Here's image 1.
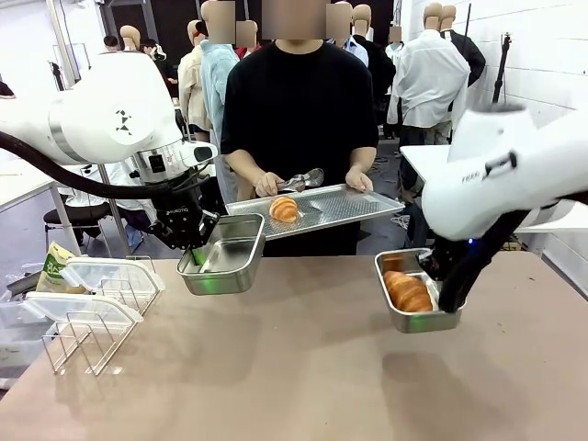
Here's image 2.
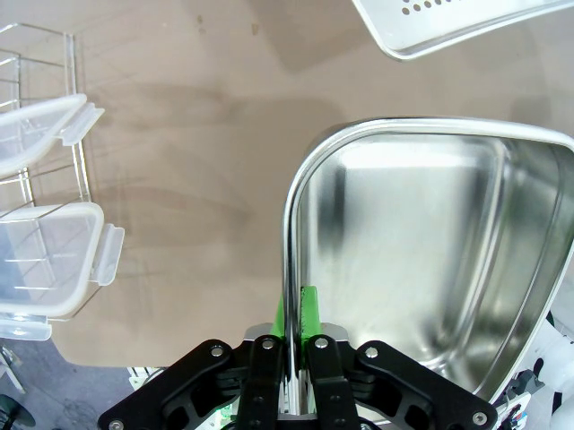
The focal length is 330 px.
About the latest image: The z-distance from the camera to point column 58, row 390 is 1435 millimeters.
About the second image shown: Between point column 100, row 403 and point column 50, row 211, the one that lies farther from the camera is point column 100, row 403.
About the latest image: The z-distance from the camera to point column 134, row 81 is 298 millimeters.
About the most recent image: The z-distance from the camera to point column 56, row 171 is 316 millimeters.
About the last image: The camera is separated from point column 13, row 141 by 293 millimeters.
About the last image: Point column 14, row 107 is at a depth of 281 millimeters.
